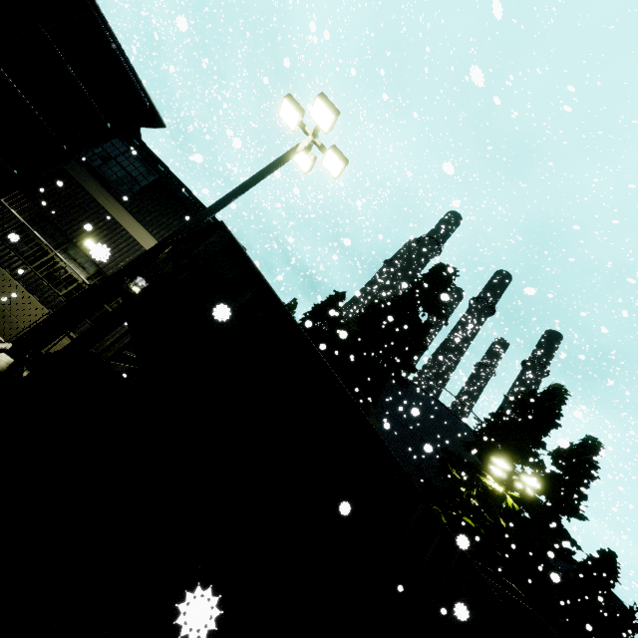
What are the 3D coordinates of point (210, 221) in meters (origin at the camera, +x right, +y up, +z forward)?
(-4.18, 3.75, 12.32)

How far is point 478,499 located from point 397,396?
8.18 metres

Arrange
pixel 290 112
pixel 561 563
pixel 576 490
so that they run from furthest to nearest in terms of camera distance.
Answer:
pixel 561 563
pixel 576 490
pixel 290 112

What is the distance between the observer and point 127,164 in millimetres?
11805

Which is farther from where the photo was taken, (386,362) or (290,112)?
(386,362)

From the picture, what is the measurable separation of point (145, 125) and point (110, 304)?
31.9 feet

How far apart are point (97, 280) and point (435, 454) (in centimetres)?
2193

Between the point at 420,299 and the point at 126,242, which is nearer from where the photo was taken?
the point at 126,242

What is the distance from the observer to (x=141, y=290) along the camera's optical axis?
3.04 m

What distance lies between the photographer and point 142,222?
11477mm

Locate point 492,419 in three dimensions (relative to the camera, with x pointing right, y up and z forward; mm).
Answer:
(9228, -5315, 16922)

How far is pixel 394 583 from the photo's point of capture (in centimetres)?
607

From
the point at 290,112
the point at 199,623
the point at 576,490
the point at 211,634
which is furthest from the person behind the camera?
the point at 576,490

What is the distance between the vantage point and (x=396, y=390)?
949 inches

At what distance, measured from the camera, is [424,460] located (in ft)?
71.4

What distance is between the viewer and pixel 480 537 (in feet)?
46.6

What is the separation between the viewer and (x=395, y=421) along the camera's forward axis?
22844mm

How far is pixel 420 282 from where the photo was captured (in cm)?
2128

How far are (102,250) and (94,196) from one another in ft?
35.4

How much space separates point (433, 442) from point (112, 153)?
2388 cm

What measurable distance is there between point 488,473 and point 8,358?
1935 cm

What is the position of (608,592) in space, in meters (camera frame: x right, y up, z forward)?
(20.61, -19.48, 22.70)

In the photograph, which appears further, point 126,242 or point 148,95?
point 126,242
